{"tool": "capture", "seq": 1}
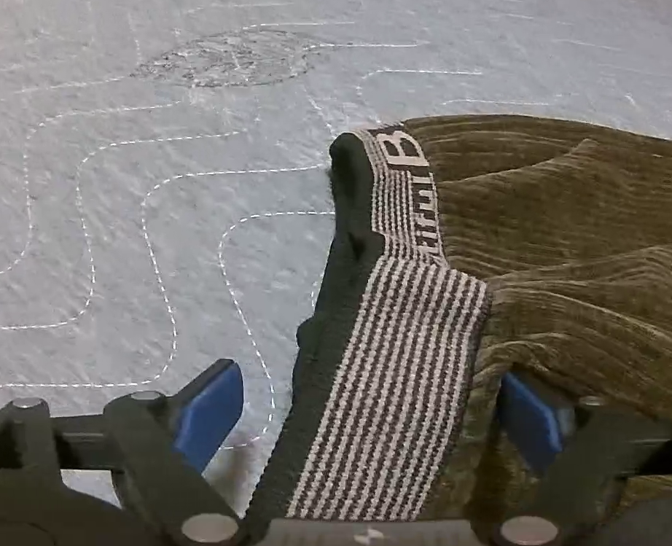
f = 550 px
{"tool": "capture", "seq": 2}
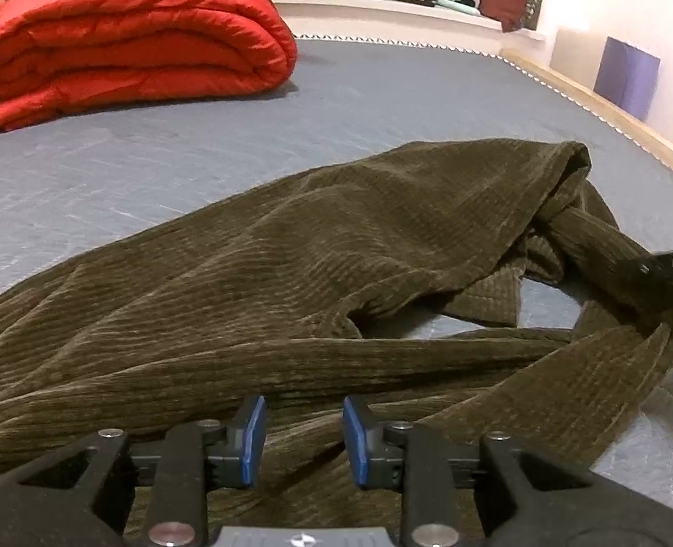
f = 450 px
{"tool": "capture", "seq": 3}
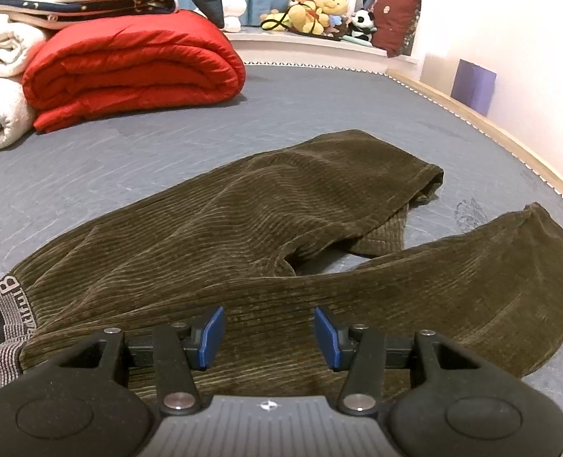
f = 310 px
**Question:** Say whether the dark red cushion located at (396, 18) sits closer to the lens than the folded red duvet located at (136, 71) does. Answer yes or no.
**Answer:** no

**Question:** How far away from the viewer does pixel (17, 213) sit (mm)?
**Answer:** 345

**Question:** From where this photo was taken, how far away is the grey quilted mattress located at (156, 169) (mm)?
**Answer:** 465

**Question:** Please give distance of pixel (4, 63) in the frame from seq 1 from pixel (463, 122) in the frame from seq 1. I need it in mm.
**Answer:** 337

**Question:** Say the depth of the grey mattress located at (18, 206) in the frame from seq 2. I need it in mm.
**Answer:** 425

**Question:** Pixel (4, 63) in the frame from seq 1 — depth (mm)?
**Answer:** 333

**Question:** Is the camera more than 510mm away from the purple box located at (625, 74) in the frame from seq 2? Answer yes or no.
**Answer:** yes

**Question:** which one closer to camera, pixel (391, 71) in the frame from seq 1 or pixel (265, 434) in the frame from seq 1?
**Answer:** pixel (265, 434) in the frame from seq 1

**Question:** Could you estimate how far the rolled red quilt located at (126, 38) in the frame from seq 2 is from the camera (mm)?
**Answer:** 576

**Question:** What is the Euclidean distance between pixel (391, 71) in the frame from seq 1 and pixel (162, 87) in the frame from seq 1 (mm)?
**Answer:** 155

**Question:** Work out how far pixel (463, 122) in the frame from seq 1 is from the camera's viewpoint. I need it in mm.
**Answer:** 286

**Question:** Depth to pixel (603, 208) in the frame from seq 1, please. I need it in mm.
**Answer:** 281

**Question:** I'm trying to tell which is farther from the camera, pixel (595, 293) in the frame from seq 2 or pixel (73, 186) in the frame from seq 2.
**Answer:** pixel (73, 186) in the frame from seq 2

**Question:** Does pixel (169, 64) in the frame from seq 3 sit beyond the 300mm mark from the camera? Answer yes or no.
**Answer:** yes

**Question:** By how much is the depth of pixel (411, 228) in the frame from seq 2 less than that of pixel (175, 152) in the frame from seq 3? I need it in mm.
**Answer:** 100

